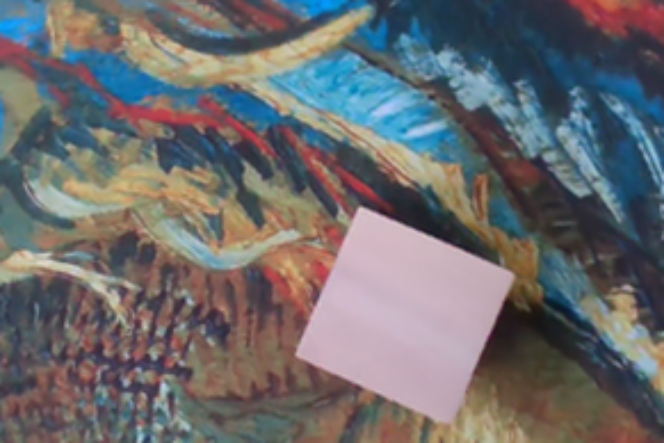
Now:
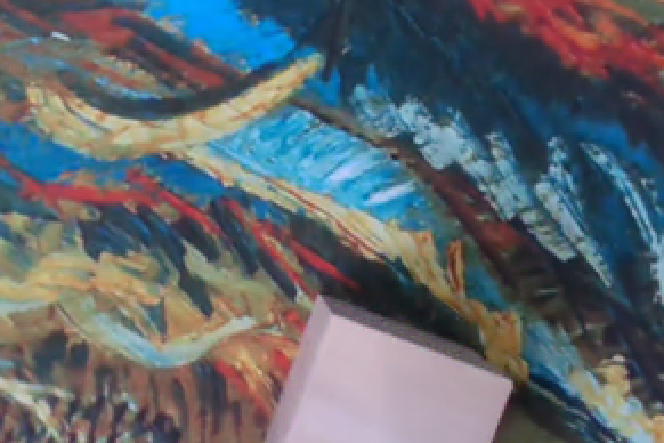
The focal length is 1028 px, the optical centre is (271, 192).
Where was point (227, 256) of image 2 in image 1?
[279, 176]
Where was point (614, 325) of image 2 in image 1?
[625, 257]
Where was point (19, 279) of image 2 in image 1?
[102, 185]
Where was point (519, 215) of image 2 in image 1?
[540, 154]
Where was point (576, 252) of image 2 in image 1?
[591, 190]
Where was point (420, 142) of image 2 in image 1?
[455, 86]
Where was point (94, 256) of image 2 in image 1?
[166, 169]
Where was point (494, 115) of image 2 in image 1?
[522, 65]
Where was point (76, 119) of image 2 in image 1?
[160, 52]
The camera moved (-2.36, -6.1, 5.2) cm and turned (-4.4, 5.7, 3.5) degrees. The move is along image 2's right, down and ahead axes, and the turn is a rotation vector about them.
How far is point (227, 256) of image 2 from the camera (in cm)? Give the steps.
Same point in image 1: (279, 176)
Lens distortion: small
Without the rotation = (279, 176) rotated by (4.4, -5.7, -3.5) degrees = (173, 99)
Shift in y = 99 - 256 = -157 px
Pixels from centre = 99 - 192 = -93 px
Depth = (focal length * move down - pixels from centre * move ahead) / shift = (1028 * (-6.1) - (-93) * 5.2) / (-157) = (-6270.8 - (-483.6)) / (-157) = -5787.2 / (-157) = 36.9 cm
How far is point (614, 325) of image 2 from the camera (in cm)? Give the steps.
Same point in image 1: (625, 257)
Lens distortion: small
Without the rotation = (625, 257) rotated by (4.4, -5.7, -3.5) degrees = (515, 159)
Shift in y = 159 - 325 = -166 px
Pixels from centre = 159 - 192 = -33 px
Depth = (focal length * move down - pixels from centre * move ahead) / shift = (1028 * (-6.1) - (-33) * 5.2) / (-166) = (-6270.8 - (-171.6)) / (-166) = -6099.2 / (-166) = 36.7 cm
